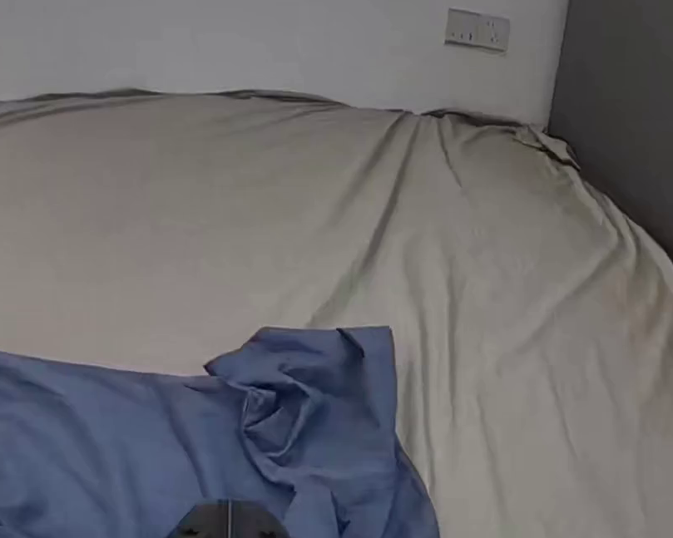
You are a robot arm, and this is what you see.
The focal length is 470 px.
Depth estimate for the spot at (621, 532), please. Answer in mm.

321

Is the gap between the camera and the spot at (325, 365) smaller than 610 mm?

Yes

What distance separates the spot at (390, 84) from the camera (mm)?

1272

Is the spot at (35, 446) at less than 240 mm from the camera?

No

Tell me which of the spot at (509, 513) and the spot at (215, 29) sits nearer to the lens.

spot at (509, 513)

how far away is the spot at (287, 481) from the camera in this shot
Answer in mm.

314

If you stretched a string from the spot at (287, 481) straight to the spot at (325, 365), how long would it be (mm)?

98

